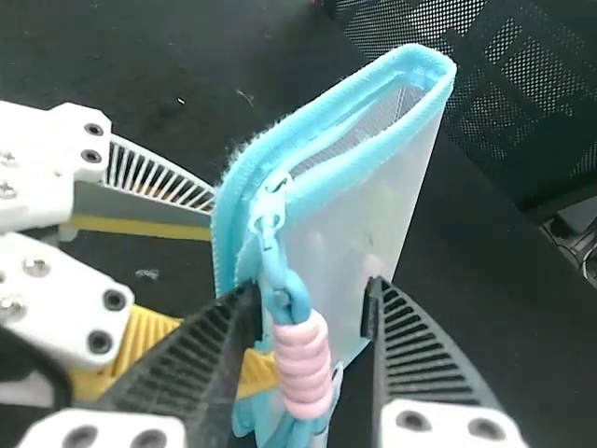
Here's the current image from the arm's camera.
Of point (452, 261) and point (81, 369), the more remote from the camera is point (452, 261).
The distance between the lens and point (526, 136) is 45 cm.
The distance separating point (164, 27) and point (252, 92) is roughly 11 cm.
The photo places point (164, 27) at a depth of 42 cm.
Straight-line distance, point (536, 284) to point (198, 244): 31 cm.
The camera is separated from point (536, 284) by 39 cm.
Out of point (252, 92) and point (198, 244), the one further from the camera is point (252, 92).
